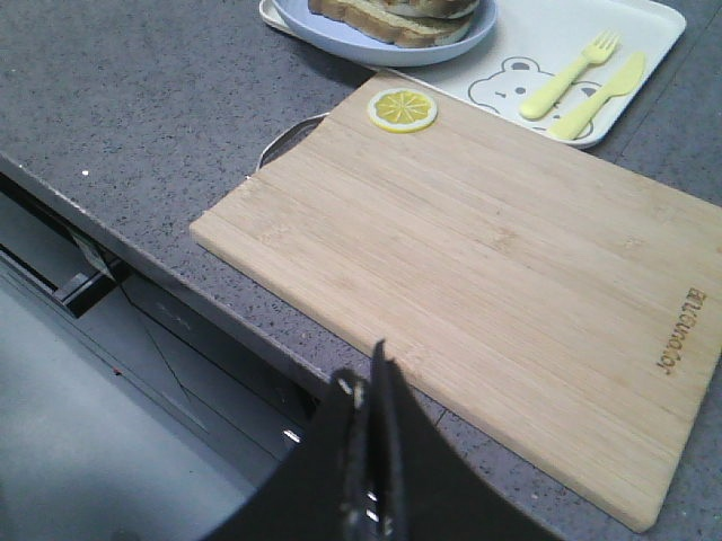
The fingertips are 20.0 centimetres off the work surface.
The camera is 31.2 centimetres above the work surface.
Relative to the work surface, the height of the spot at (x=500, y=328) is 1.7 centimetres.
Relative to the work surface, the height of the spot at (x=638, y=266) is 1.7 centimetres.
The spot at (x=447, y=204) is 1.7 centimetres above the work surface.
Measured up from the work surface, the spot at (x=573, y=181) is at 1.7 centimetres.
